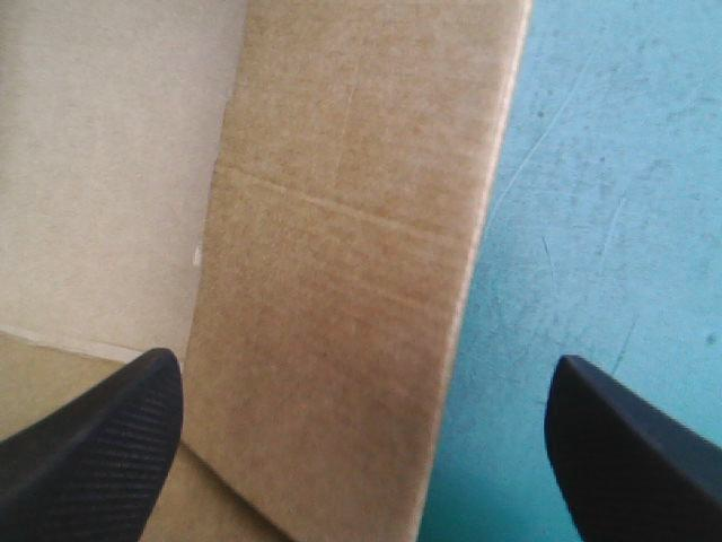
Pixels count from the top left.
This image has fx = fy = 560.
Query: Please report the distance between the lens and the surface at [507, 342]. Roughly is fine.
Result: about 24 cm
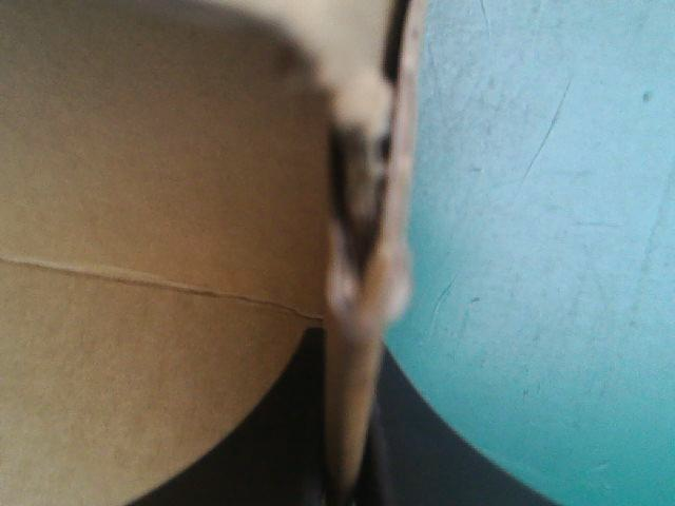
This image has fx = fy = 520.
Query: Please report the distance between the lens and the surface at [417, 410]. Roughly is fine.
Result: about 8 cm
